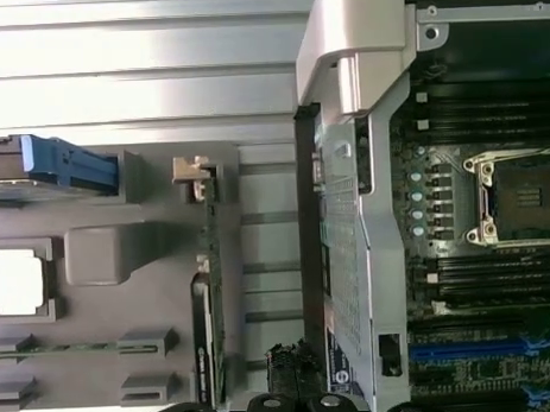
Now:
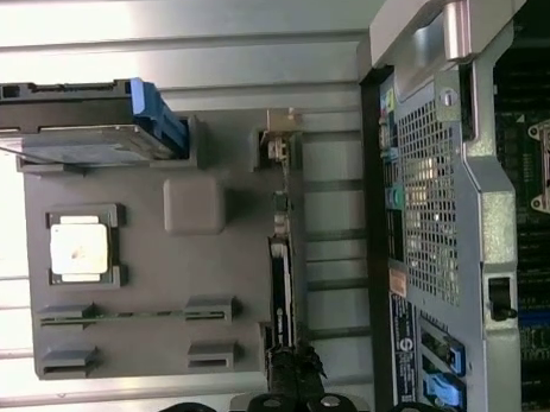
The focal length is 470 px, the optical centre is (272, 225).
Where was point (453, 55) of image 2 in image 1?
[346, 109]
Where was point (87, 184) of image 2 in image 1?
[22, 218]
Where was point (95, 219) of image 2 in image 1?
[30, 252]
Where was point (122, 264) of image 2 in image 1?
[59, 297]
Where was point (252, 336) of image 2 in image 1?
[187, 369]
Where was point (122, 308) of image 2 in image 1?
[60, 340]
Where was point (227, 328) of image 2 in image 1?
[161, 361]
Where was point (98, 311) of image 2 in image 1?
[35, 343]
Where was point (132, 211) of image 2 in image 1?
[69, 244]
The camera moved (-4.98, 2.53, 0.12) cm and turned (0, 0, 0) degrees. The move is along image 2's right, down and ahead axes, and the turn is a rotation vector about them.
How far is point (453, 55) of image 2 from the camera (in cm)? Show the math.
In image 1: (346, 109)
Lens distortion: small
With the camera's turn undone = (346, 109) rotated by (0, 0, 0) degrees = (346, 109)
Shift in x = 346 − 453 = -107 px
Pixels from centre = 346 − 272 = 74 px
Depth = (focal length × move right − pixels from centre × move ahead) / shift = (470 × (-4.98) − 74 × 0.12) / (-107) = (-2340.6 − 8.88) / (-107) = -2349.48 / (-107) = 22.0 cm
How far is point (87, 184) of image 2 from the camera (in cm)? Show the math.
In image 1: (22, 218)
Lens distortion: small
With the camera's turn undone = (22, 218) rotated by (0, 0, 0) degrees = (22, 218)
Shift in x = 22 − 87 = -65 px
Pixels from centre = 22 − 272 = -250 px
Depth = (focal length × move right − pixels from centre × move ahead) / shift = (470 × (-4.98) − (-250) × 0.12) / (-65) = (-2340.6 − (-30)) / (-65) = -2310.6 / (-65) = 35.5 cm
